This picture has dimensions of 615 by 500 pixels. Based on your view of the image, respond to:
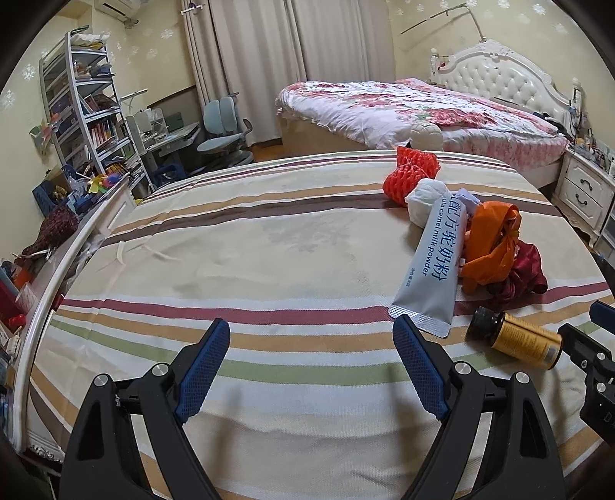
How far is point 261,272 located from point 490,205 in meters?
0.180

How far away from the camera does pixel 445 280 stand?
13.4cm

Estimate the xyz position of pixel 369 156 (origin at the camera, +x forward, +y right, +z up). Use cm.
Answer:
(35.0, 9.6, 16.5)

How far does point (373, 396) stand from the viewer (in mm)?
110

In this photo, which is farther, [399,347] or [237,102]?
[237,102]

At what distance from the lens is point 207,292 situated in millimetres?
185

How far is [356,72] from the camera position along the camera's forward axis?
220.1 centimetres

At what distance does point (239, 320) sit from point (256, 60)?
2809 mm

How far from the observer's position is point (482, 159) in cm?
32.3

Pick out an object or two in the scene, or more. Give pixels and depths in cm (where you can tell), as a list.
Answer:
- cluttered ledge (50, 246)
- orange bag (492, 242): 11.8 cm
- white wad (424, 200): 16.8 cm
- striped bed (269, 250): 21.4 cm
- black cap (483, 325): 11.1 cm
- silver milk-powder sachet (434, 269): 13.8 cm

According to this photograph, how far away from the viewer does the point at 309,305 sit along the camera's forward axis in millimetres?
163

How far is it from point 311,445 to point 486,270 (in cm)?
14.5

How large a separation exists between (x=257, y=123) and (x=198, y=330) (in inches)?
109.08

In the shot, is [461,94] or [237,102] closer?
[461,94]

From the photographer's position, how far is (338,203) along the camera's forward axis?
25.4 cm

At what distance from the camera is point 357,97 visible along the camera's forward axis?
0.948 metres

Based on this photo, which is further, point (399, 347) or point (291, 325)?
point (291, 325)

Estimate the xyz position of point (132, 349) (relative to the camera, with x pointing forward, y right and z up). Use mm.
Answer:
(147, -152, -77)
